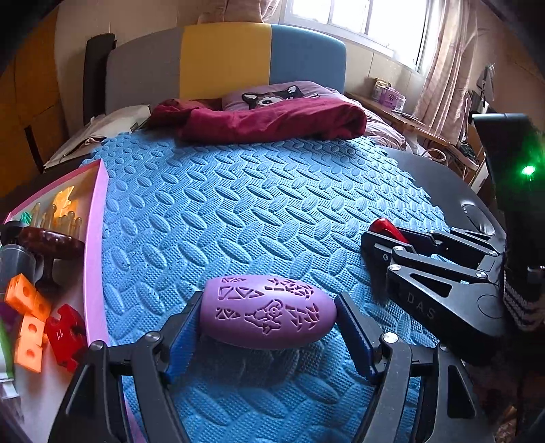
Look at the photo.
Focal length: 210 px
1. If I'm looking through this camera, how far away is the red cylinder @ <386, 228>? (in centimetres) Answer in JSON.
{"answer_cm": 15.5}
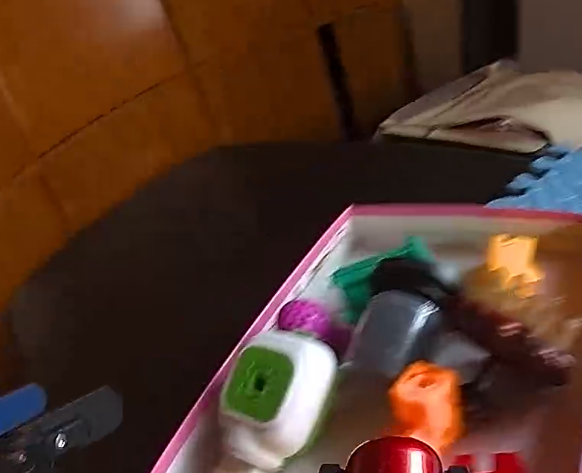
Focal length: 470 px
2. If I'm looking through this camera, how far away is point <65, 98>? (in centimetres) Answer in JSON.
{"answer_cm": 82.3}
